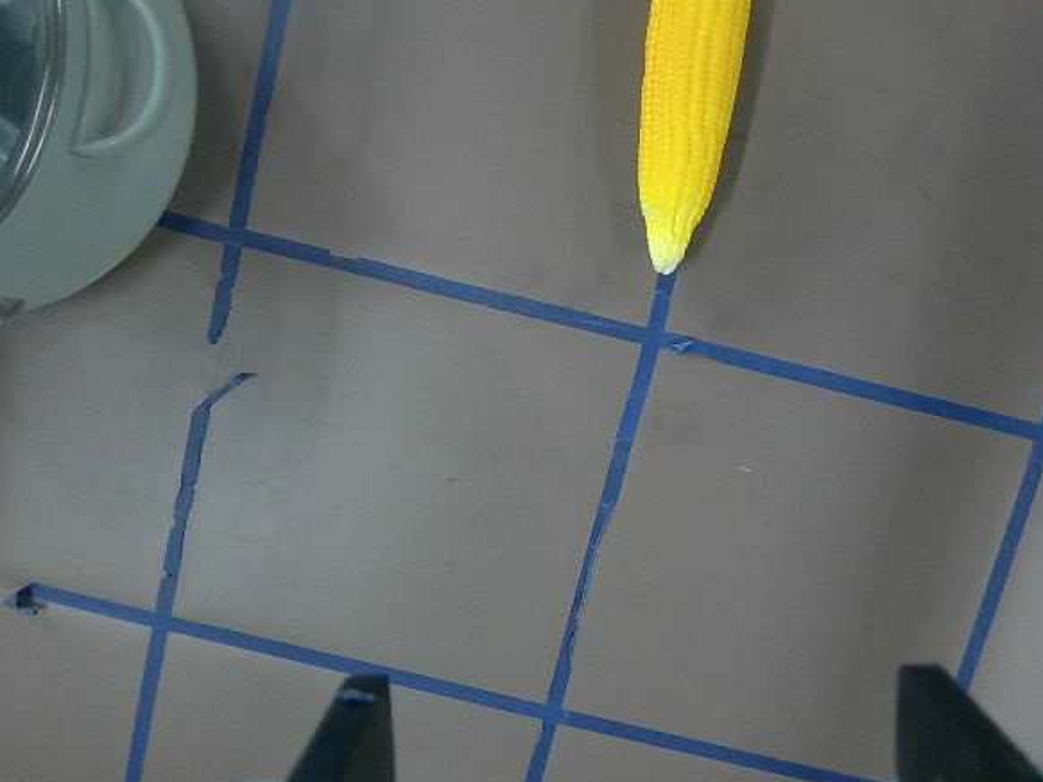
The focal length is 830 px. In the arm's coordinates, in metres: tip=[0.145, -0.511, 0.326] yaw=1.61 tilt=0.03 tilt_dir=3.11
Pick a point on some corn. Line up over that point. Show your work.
Corn: at (698, 85)
Going straight down, the gripper lands at: (601, 448)
Gap right in the image ≈ 0.050 m
Gap up in the image ≈ 0.189 m
Image right, in the arm's axes = (cos(yaw), sin(yaw)) = (cos(1.61), sin(1.61)) = (-0.039, 0.999)
Image up, in the arm's axes = (-sin(yaw), cos(yaw)) = (-0.999, -0.039)
Move = gap right × image right + gap up × image up = 0.050 × (-0.039, 0.999) + 0.189 × (-0.999, -0.039) = (-0.191, 0.043) m
Goal = tip + move = (0.145, -0.511) + (-0.191, 0.043) = (-0.046, -0.468) m
Length of the move = √((-0.191)² + 0.043²) = 0.196 m
Lined up to begin with (within 0.02 m)? 0.196 ≥ 0.02, so no
